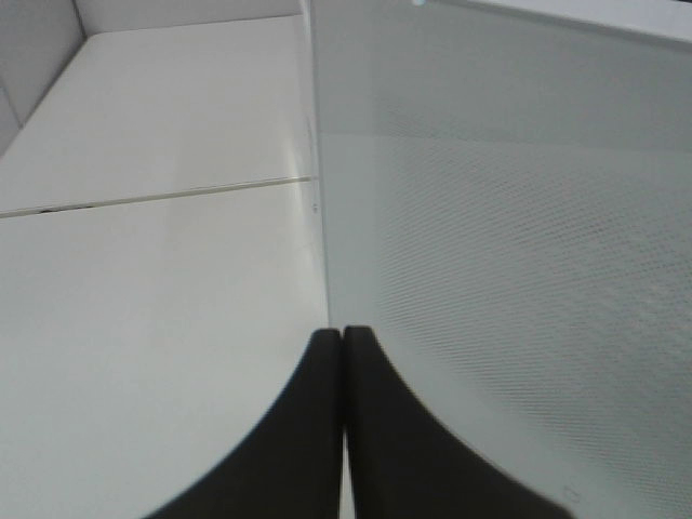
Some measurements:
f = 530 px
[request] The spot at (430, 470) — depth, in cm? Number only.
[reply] 6.7
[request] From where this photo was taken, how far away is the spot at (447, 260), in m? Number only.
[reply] 0.268
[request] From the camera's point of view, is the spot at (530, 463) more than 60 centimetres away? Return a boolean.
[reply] false
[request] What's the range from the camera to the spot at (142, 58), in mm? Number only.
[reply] 925
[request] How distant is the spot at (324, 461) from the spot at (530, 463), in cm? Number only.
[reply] 26.8
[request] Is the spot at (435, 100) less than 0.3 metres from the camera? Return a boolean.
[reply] true
